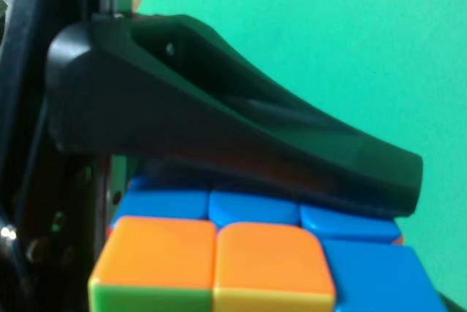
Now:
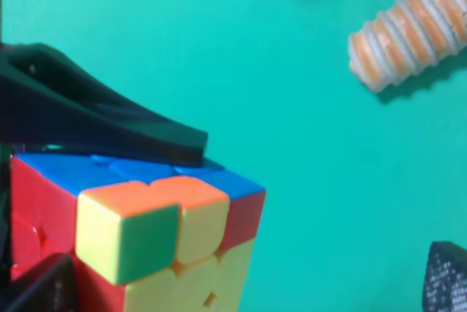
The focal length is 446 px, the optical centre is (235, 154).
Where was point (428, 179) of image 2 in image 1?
out of view
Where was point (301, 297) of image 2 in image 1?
out of view
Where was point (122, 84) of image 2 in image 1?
[283, 73]
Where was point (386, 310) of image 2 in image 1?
out of view
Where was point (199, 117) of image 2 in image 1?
[368, 114]
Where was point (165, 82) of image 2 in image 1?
[331, 72]
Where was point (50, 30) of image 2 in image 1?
[217, 14]
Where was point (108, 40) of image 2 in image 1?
[273, 24]
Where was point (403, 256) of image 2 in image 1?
out of view
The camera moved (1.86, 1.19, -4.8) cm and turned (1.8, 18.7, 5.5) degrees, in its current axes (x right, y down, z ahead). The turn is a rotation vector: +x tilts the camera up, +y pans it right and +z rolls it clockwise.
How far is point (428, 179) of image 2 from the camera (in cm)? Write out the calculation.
In image 1: out of view, so can't triangulate
Depth ~ 36.7 cm
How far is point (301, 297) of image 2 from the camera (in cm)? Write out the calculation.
In image 1: out of view, so can't triangulate
Depth ~ 40.4 cm
